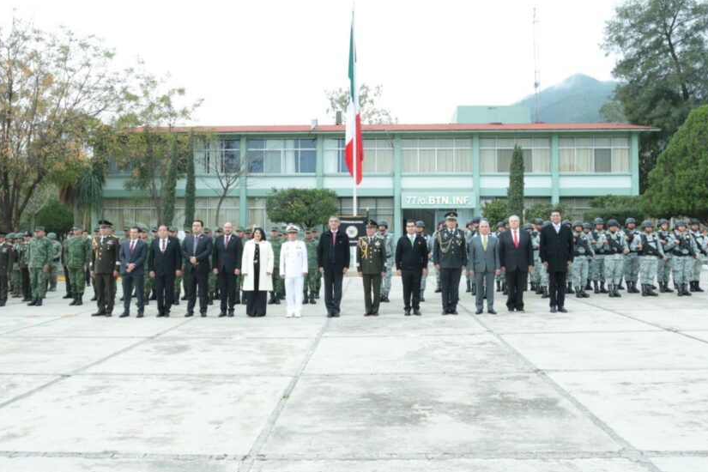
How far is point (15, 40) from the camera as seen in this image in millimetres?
23011

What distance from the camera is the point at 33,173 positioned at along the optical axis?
24.3 m

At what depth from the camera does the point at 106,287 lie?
13597mm

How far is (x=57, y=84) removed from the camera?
925 inches

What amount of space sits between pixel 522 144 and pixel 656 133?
473 inches

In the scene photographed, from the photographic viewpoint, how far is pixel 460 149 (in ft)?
139

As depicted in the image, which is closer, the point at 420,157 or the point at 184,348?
the point at 184,348

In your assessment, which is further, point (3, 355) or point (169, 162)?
point (169, 162)

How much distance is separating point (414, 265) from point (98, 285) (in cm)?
604

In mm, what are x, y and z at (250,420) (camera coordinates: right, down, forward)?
(-820, 1452, 5593)

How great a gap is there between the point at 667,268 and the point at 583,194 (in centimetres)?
2610

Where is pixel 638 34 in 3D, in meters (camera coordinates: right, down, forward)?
(19.58, -13.85, 48.92)

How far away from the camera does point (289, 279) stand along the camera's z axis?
42.6 feet

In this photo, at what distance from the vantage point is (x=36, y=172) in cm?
2383

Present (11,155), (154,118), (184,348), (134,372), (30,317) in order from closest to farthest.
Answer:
1. (134,372)
2. (184,348)
3. (30,317)
4. (11,155)
5. (154,118)

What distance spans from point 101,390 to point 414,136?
36.9m

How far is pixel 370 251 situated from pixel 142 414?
24.5 ft

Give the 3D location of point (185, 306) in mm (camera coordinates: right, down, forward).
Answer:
(-3648, 1534, 15279)

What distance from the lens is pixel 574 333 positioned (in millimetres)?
10139

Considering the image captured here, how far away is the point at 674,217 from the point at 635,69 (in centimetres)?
1629

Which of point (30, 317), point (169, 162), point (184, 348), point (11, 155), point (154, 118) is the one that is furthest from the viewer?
point (169, 162)

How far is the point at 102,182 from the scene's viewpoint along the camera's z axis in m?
41.2

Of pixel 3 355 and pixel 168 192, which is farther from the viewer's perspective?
pixel 168 192
